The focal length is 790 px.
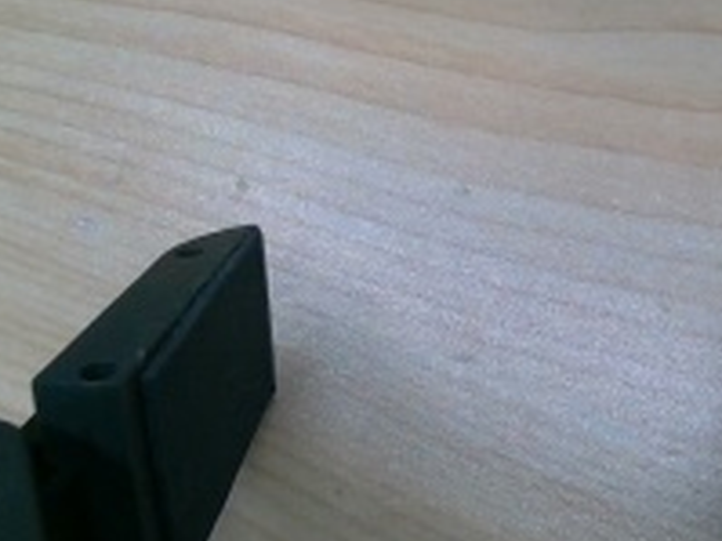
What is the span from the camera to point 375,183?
0.12 metres

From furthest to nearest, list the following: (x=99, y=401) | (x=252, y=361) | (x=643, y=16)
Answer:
1. (x=643, y=16)
2. (x=252, y=361)
3. (x=99, y=401)

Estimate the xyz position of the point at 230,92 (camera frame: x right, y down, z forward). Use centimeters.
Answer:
(-2.1, -2.9, 13.2)

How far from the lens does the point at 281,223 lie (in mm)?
119

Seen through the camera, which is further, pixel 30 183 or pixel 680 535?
pixel 30 183

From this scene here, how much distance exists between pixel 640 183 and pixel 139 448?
81mm

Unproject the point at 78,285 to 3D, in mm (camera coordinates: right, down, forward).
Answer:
(-39, 2, 119)

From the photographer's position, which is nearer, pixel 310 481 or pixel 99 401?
pixel 99 401

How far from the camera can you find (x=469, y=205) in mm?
116

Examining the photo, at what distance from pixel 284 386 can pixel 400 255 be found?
2.4 cm

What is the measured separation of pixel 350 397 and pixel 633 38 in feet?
0.25

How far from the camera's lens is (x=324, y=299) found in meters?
0.11

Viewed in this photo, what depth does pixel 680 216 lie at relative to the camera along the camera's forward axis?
111 millimetres

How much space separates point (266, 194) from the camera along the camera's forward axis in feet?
0.40

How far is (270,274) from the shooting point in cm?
11.6

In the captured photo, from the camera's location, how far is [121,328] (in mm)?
73

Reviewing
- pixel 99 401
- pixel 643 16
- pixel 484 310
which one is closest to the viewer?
pixel 99 401

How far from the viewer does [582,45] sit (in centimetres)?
12.8

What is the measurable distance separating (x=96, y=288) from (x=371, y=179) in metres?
0.04

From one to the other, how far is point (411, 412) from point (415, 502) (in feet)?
0.04

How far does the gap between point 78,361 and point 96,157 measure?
2.67 inches

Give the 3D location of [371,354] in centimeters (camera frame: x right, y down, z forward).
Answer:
(0.2, 1.1, 10.8)

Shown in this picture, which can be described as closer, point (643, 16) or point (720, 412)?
point (720, 412)
